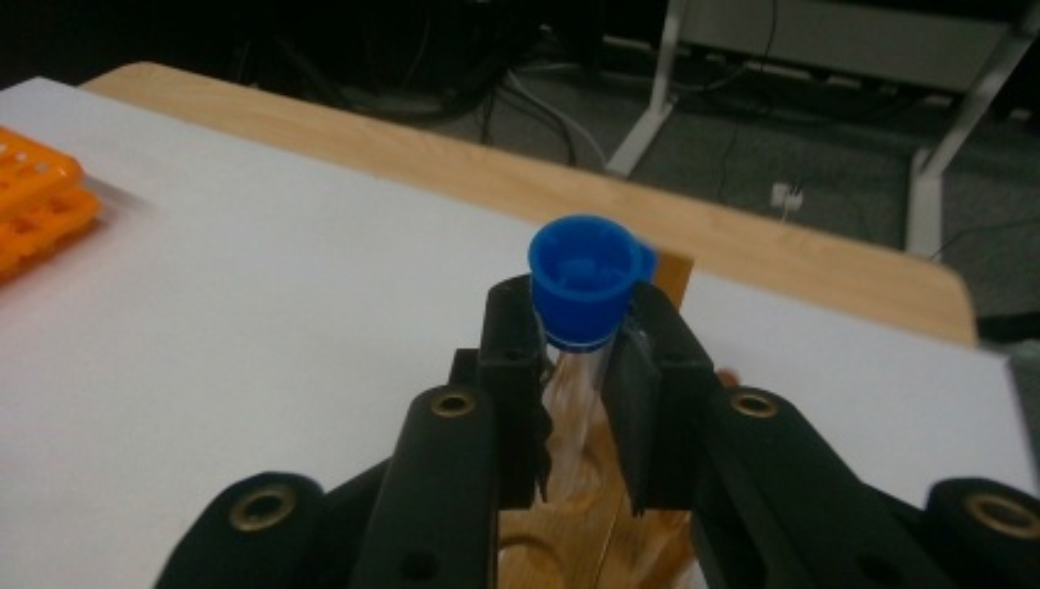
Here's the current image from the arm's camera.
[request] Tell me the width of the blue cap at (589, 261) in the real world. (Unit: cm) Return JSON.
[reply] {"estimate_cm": 1.8}
